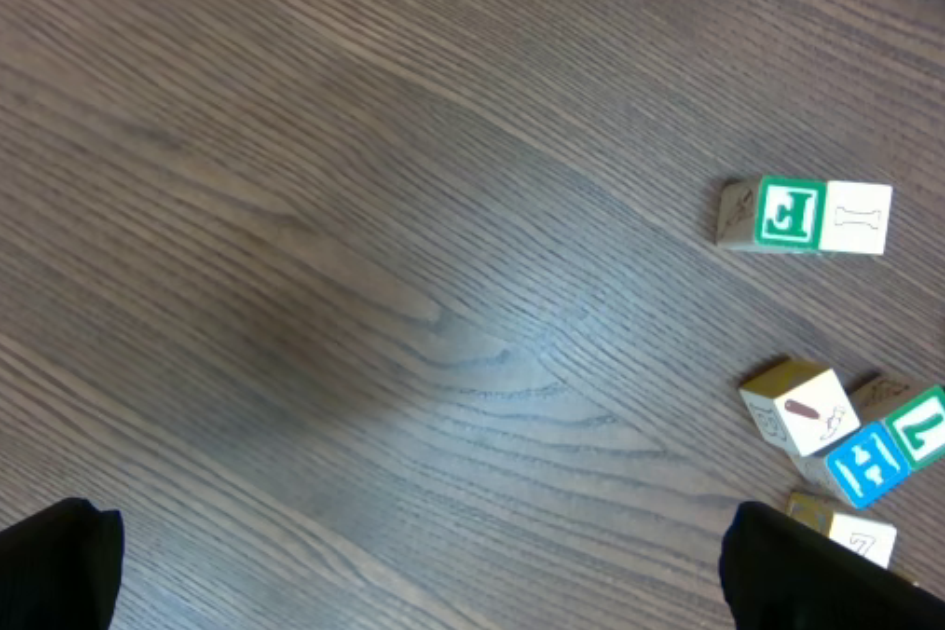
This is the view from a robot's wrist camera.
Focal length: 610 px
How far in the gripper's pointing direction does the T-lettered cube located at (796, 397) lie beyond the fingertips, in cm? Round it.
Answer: Approx. 16 centimeters.
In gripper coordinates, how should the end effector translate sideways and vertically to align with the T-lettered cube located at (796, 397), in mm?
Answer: 179 millimeters right, 77 millimeters down.
